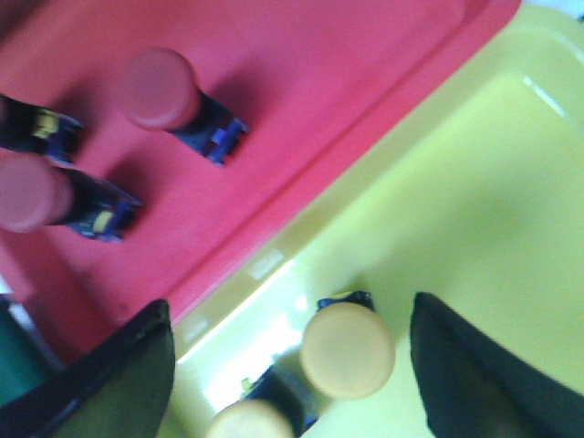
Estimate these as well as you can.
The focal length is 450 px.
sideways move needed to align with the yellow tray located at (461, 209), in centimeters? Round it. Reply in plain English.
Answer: Centering the tool tip on the yellow tray located at (461, 209) calls for a sideways translation of 9 centimeters to the right.
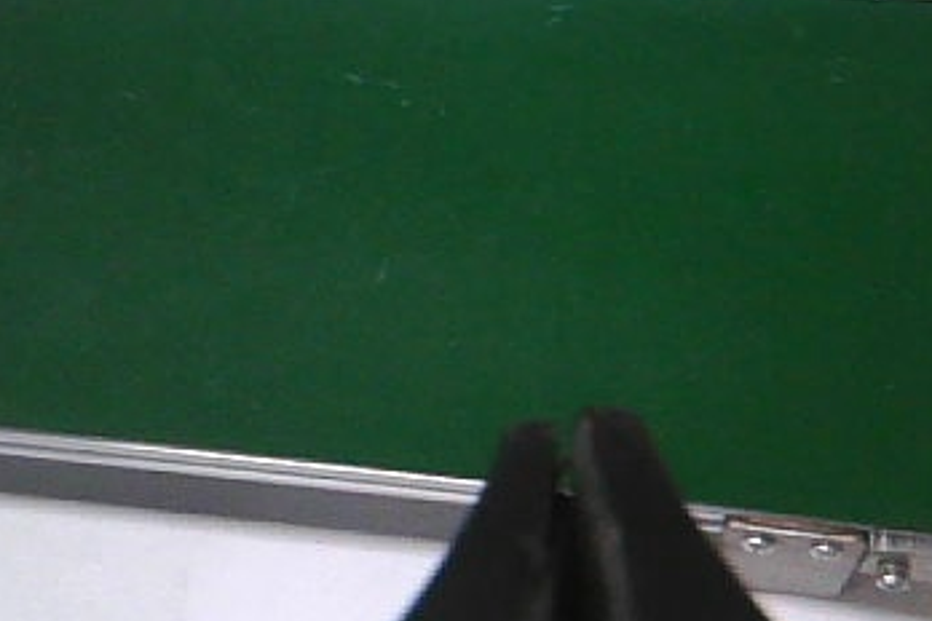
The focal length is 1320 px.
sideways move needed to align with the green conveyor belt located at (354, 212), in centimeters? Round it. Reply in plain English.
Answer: Centering the tool tip on the green conveyor belt located at (354, 212) calls for a sideways translation of 6 centimeters to the left.
